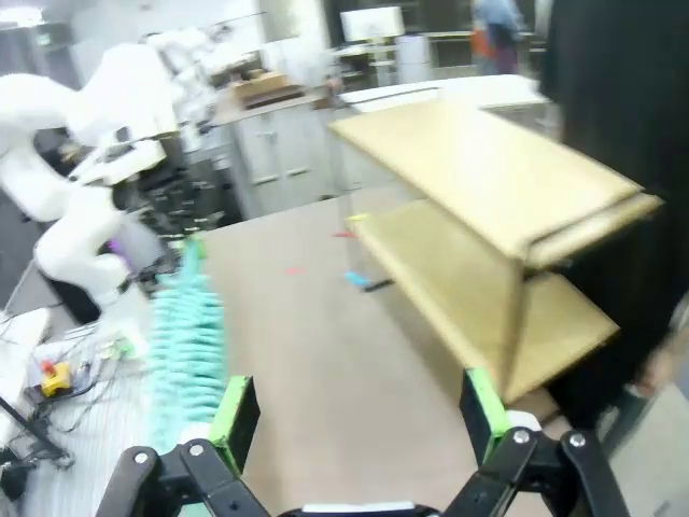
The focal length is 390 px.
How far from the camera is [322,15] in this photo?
570.9 cm

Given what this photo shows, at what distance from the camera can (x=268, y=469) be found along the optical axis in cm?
49.9

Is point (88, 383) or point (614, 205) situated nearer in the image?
point (614, 205)

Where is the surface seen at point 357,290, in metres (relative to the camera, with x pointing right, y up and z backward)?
(0.026, -0.044, -0.768)

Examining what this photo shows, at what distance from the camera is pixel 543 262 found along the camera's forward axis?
0.25 m

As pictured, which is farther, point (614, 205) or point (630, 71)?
point (630, 71)

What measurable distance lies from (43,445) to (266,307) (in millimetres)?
546

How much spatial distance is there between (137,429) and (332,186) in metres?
2.61

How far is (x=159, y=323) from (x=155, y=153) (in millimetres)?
200

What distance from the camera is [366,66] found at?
16.553 ft

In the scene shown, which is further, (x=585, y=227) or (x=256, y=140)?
(x=256, y=140)

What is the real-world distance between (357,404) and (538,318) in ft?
0.97

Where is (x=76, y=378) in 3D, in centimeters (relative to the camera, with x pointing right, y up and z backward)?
(-71.1, -29.3, -83.0)

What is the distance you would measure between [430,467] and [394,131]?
0.45 metres

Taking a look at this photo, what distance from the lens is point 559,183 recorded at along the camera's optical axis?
0.33 metres

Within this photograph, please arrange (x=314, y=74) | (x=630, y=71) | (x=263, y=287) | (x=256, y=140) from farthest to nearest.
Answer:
(x=314, y=74) → (x=256, y=140) → (x=263, y=287) → (x=630, y=71)

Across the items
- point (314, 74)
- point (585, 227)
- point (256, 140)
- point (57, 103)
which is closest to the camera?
point (585, 227)

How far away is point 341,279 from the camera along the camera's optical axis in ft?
2.63

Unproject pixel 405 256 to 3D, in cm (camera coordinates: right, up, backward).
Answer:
(8.9, 1.6, -56.5)

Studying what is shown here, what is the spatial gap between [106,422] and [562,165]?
992mm

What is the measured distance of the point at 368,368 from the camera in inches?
24.27

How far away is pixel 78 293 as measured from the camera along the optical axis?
200.4 cm

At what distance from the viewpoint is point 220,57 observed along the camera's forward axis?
2057 mm
